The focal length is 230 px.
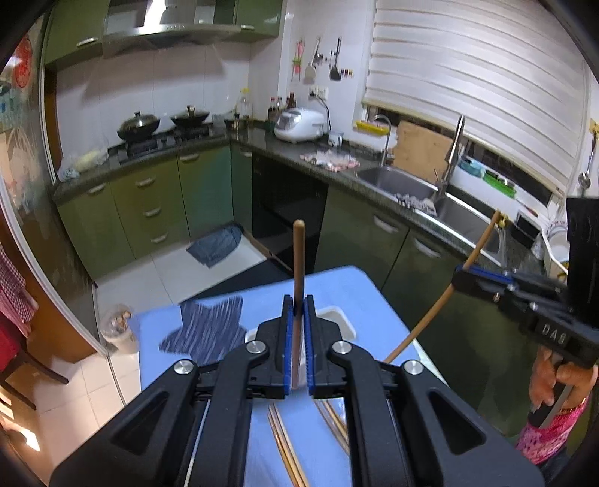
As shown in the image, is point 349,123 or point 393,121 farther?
point 349,123

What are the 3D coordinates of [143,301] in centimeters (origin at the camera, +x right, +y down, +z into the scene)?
(-101.5, 36.8, 124.7)

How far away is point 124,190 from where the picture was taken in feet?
3.584

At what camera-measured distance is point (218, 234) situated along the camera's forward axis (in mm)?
1853

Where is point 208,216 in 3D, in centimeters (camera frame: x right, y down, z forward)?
(-68.9, -23.2, 169.6)

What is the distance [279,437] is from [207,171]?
1567 mm

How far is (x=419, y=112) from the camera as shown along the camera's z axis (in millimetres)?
1052

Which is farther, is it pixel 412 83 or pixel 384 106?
pixel 384 106

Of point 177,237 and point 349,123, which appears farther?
point 177,237

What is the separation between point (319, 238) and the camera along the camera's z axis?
1.184m

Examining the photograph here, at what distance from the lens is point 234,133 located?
1.514m

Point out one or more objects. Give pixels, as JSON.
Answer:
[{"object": "white utensil holder", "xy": [339, 317]}, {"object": "chopstick", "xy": [298, 262]}]

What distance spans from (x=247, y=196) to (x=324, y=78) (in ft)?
3.398

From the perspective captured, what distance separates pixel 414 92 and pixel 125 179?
1.799 m

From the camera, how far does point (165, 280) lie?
4.650 feet

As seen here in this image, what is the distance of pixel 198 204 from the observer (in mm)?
1571

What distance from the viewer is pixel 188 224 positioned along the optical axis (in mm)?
1607

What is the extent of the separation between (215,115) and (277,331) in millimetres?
2115
